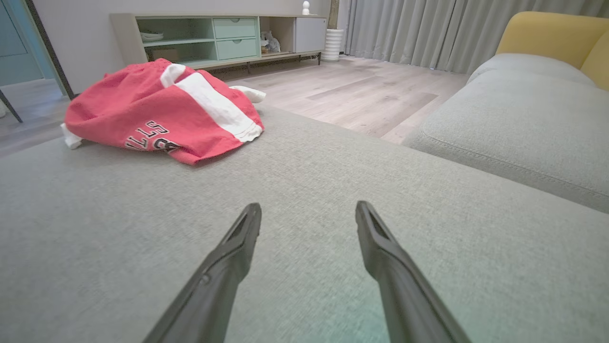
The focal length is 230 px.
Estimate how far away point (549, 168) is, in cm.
36.3
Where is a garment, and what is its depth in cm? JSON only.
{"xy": [159, 106], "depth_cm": 26.1}
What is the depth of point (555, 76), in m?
1.081
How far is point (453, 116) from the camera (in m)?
0.504
